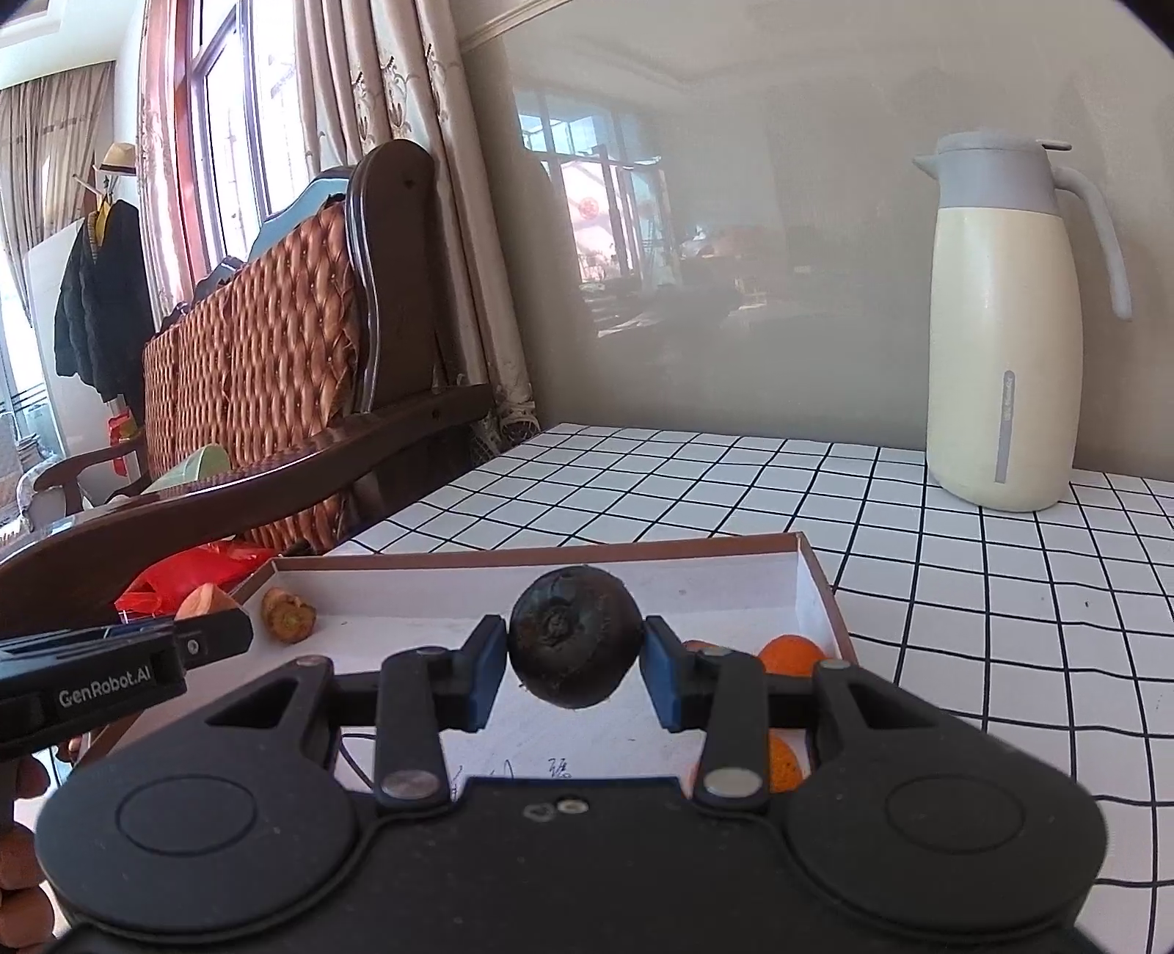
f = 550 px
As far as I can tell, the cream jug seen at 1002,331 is 0.26 metres from the camera.
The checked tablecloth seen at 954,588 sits 0.25 metres from the camera.
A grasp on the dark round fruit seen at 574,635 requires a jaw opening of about 0.03 metres.
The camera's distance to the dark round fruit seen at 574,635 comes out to 0.13 metres.
